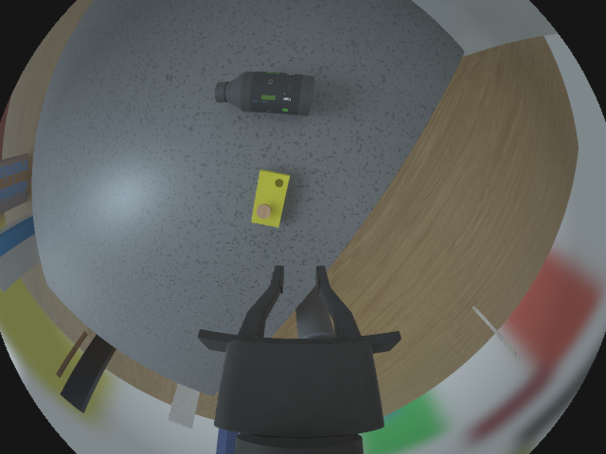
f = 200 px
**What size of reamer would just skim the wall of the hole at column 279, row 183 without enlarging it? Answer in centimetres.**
1.3 cm

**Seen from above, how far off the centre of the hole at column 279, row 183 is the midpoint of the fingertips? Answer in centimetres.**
4.3 cm

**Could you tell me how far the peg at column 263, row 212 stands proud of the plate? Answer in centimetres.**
0.7 cm

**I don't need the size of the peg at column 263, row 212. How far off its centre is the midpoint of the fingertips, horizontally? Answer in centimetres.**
4.1 cm

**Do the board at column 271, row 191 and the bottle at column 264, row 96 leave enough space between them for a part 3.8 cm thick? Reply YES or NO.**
YES

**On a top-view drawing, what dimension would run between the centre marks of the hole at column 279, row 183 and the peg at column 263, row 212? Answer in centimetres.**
4.6 cm

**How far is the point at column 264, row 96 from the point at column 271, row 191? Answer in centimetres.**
13.2 cm

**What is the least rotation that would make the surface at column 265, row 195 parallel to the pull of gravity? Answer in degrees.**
90 deg

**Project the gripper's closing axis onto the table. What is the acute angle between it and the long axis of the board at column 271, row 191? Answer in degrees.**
78 deg

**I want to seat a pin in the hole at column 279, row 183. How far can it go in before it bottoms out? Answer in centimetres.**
0.9 cm

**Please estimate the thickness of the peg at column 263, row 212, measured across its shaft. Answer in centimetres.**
2.1 cm

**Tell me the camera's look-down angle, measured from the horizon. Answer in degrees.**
68 deg

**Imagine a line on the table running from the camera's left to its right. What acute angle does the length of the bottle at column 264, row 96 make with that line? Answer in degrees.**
6 deg

